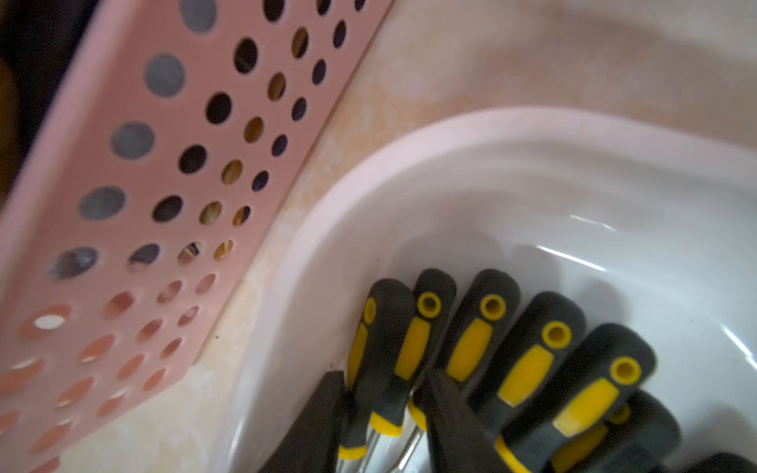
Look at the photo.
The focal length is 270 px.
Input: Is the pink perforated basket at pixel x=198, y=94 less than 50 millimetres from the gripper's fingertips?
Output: no
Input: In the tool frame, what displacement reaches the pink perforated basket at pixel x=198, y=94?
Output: left 43 millimetres; up 87 millimetres; forward 7 millimetres
